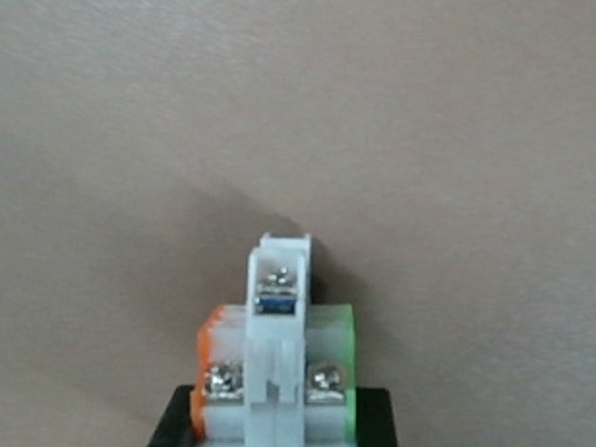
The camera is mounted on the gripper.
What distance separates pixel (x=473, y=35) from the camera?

It's 6.5 inches away.

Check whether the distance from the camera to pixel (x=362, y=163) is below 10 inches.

Yes.

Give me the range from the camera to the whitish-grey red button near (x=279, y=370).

That's 5.6 inches.

